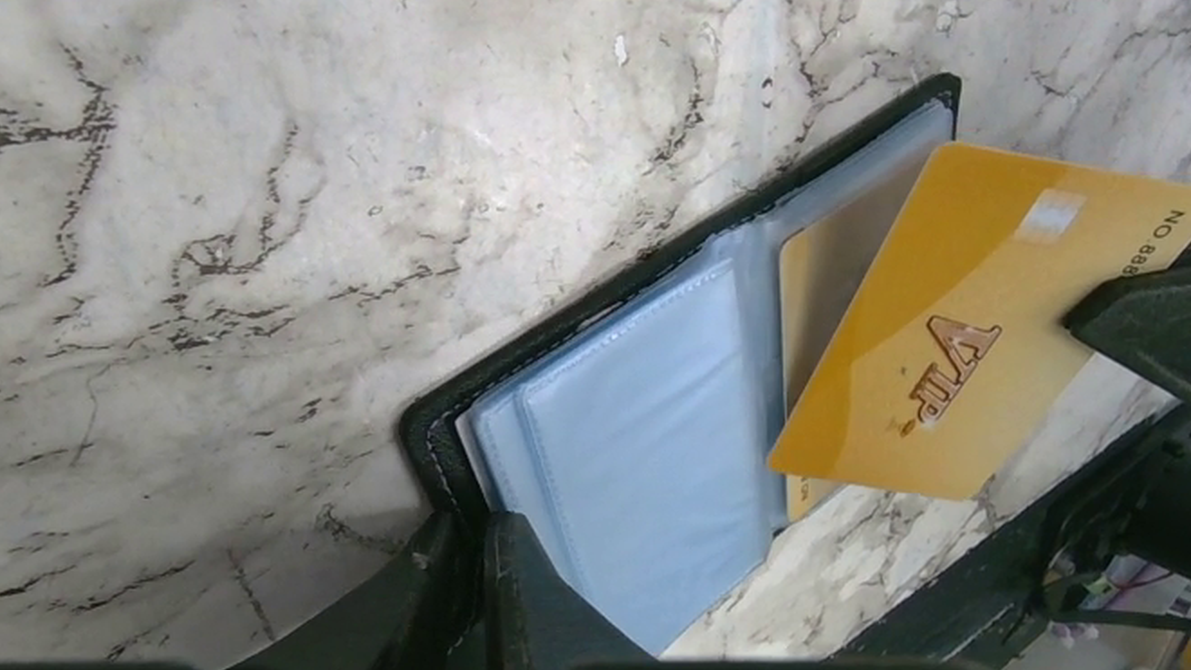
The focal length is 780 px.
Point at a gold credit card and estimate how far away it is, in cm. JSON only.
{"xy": [950, 362], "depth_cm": 16.8}
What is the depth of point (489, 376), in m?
0.143
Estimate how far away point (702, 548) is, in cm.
19.7
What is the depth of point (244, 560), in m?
0.131
